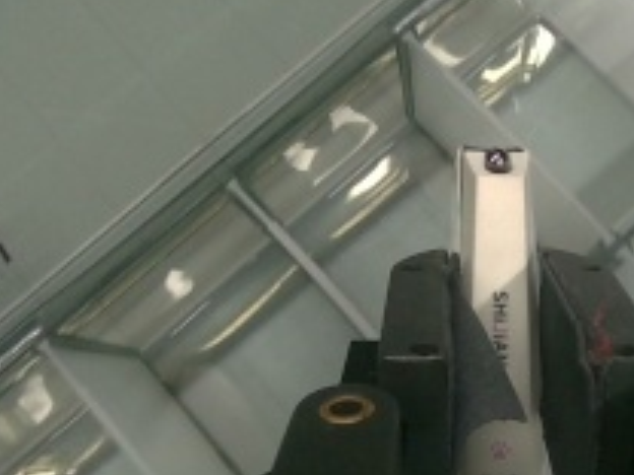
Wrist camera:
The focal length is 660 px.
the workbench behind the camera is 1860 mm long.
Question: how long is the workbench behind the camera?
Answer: 1860 mm

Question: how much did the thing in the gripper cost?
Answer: i can't tell its price from a photo.

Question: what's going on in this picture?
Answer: a dark gripper is holding a shiny metal nail clipper with lettering on it above a clear plastic tray split into compartments.

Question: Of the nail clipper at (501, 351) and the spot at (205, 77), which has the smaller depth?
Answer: The nail clipper at (501, 351).

